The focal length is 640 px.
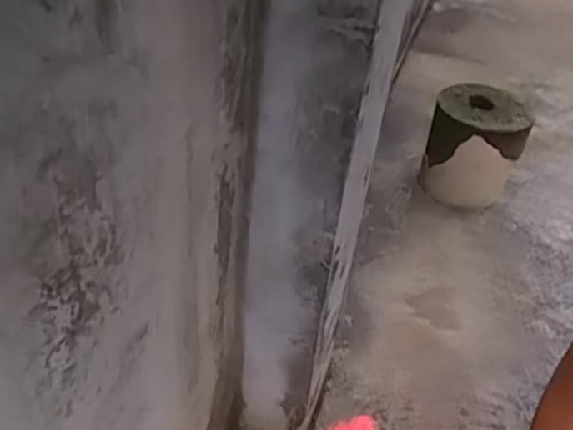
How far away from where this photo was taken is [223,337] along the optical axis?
865 millimetres

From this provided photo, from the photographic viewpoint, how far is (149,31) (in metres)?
0.458

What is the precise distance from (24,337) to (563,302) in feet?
4.880

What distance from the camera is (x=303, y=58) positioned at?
2.199 feet

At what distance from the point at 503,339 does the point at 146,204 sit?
1190 millimetres

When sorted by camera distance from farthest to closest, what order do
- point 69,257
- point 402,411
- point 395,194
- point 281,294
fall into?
point 395,194 > point 402,411 > point 281,294 > point 69,257

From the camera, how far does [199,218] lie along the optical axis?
657mm

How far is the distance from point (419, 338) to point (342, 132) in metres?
0.888

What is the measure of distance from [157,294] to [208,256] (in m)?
0.130

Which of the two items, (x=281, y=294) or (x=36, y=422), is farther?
(x=281, y=294)

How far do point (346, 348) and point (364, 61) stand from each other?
865 mm

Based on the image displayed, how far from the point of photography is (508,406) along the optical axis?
132.3 centimetres

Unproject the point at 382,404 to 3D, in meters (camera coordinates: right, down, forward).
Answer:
(0.195, 0.385, 1.298)

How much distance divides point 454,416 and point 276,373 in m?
0.500

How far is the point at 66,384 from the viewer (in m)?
0.455

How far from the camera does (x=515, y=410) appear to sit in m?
1.315

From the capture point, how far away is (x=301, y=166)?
2.403 ft

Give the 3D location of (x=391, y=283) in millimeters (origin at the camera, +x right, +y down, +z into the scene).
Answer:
(262, 170, 1594)

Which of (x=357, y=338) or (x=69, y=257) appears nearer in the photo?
(x=69, y=257)

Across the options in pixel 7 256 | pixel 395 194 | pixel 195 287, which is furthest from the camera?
pixel 395 194

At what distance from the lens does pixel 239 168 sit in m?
0.729

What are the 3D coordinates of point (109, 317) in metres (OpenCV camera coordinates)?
(-0.137, 0.079, 0.498)

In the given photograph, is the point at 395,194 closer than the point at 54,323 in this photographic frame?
No
